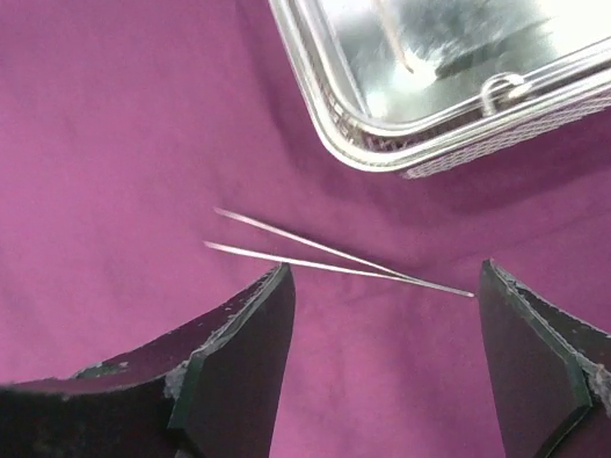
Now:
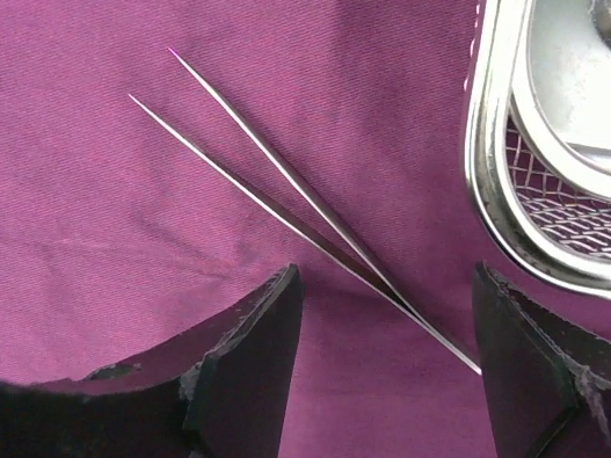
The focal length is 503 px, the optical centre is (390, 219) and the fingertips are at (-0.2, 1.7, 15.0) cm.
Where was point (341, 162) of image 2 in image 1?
[324, 217]
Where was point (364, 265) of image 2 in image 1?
[370, 268]
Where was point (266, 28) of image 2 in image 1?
[255, 174]
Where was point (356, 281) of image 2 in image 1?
[370, 280]
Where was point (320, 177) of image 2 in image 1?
[320, 233]
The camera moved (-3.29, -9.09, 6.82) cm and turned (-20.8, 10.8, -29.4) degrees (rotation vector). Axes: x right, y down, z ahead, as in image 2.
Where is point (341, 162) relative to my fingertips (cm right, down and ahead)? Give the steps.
Match in image 1: (324, 217)
Lens distortion: small
Corrected for the turn = (324, 217) rotated by (20.8, -10.8, 29.4) degrees = (279, -35)
Shift in y = -35 - 162 = -197 px
Pixels from centre = -35 - 219 = -254 px
Depth = (focal length × move down - pixels from centre × move ahead) / shift = (503 × (-9.09) - (-254) × 6.82) / (-197) = (-4572.27 - (-1732.28)) / (-197) = -2839.99 / (-197) = 14.4 cm
Right of the camera = (x - centre x) × depth / focal length = (341 - 390) × 14.4 / 503 = -1.4 cm
Down from the camera = (y - centre y) × depth / focal length = (162 - 219) × 14.4 / 503 = -1.6 cm
From the fingertips = (right, down, depth) - fingertips = (-1.4, -1.6, 14.4) - (-0.2, 1.7, 15.0) = (-1.2, -3.3, -0.6) cm
Between the fingers? no
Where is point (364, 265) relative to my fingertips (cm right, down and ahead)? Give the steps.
Match in image 1: (370, 268)
Lens distortion: small
Corrected for the turn = (370, 268) rotated by (20.8, -10.8, 29.4) degrees = (299, 46)
Shift in y = 46 - 265 = -219 px
Pixels from centre = 46 - 219 = -173 px
Depth = (focal length × move down - pixels from centre × move ahead) / shift = (503 × (-9.09) - (-173) × 6.82) / (-219) = (-4572.27 - (-1179.86)) / (-219) = -3392.41 / (-219) = 15.5 cm
Right of the camera = (x - centre x) × depth / focal length = (364 - 390) × 15.5 / 503 = -0.8 cm
Down from the camera = (y - centre y) × depth / focal length = (265 - 219) × 15.5 / 503 = 1.4 cm
From the fingertips = (right, down, depth) - fingertips = (-0.8, 1.4, 15.5) - (-0.2, 1.7, 15.0) = (-0.6, -0.3, 0.5) cm
Between the fingers? maybe
